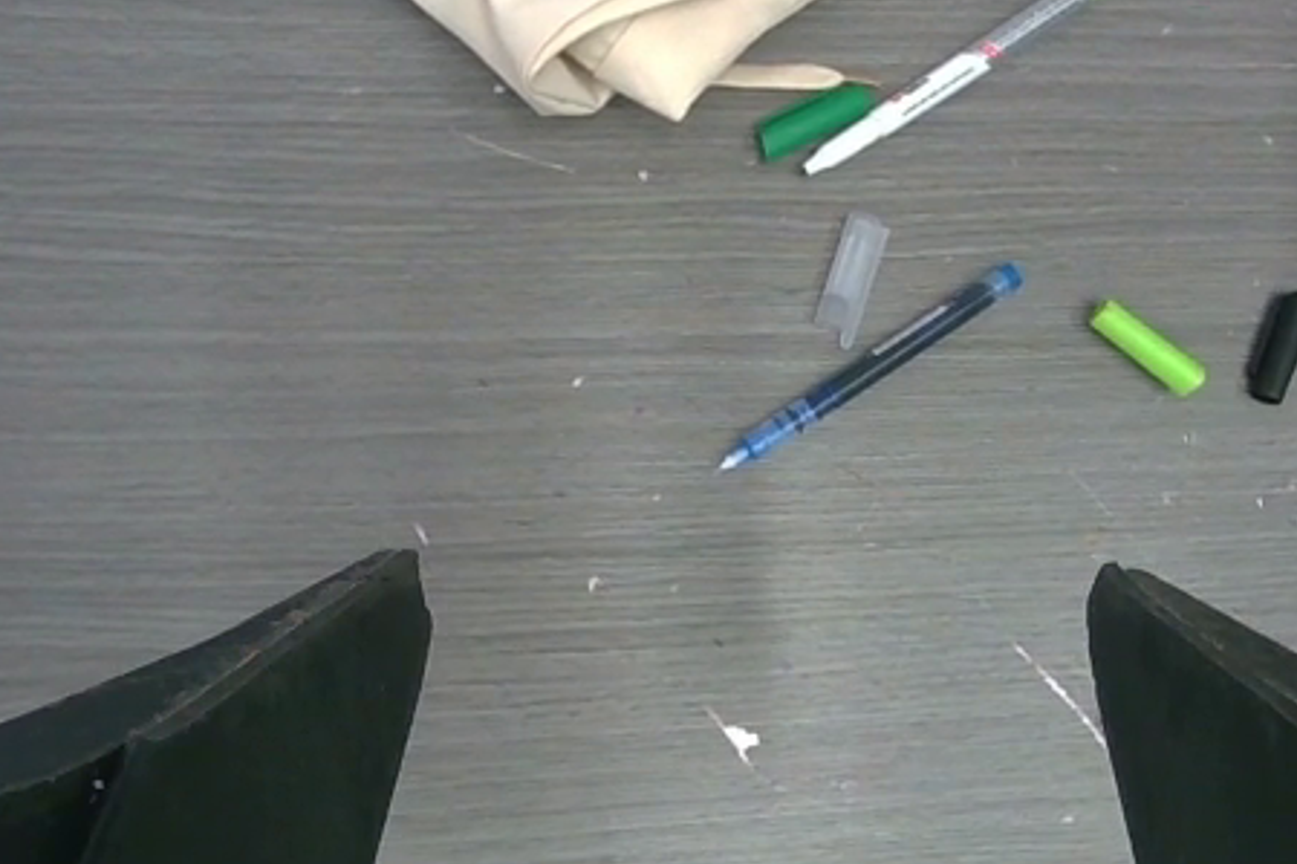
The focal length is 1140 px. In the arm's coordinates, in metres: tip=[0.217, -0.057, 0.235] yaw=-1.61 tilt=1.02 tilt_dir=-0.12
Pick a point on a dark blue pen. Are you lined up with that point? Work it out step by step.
Dark blue pen: pixel (998, 284)
Going straight down, the gripper lands at: (678, 588)
Gap right in the picture ≈ 0.105 m
Gap up in the picture ≈ 0.102 m
Picture right, in the arm's axes = (cos(yaw), sin(yaw)) = (cos(-1.61), sin(-1.61)) = (-0.039, -0.999)
Picture up, in the arm's axes = (-sin(yaw), cos(yaw)) = (0.999, -0.039)
Move = gap right × picture right + gap up × picture up = 0.105 × (-0.039, -0.999) + 0.102 × (0.999, -0.039) = (0.098, -0.109) m
Target = tip + move = (0.217, -0.057) + (0.098, -0.109) = (0.315, -0.166) m
Distance to move = √(0.098² + (-0.109)²) = 0.147 m
Lined up (within 0.02 m)? 0.147 ≥ 0.02, so no
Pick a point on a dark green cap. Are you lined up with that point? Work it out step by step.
Dark green cap: pixel (807, 125)
Going straight down, the gripper lands at: (678, 588)
Gap right in the picture ≈ 0.039 m
Gap up in the picture ≈ 0.153 m
Picture right, in the arm's axes = (cos(yaw), sin(yaw)) = (cos(-1.61), sin(-1.61)) = (-0.039, -0.999)
Picture up, in the arm's axes = (-sin(yaw), cos(yaw)) = (0.999, -0.039)
Move = gap right × picture right + gap up × picture up = 0.039 × (-0.039, -0.999) + 0.153 × (0.999, -0.039) = (0.151, -0.045) m
Target = tip + move = (0.217, -0.057) + (0.151, -0.045) = (0.368, -0.102) m
Distance to move = √(0.151² + (-0.045)²) = 0.158 m
Lined up (within 0.02 m)? 0.158 ≥ 0.02, so no
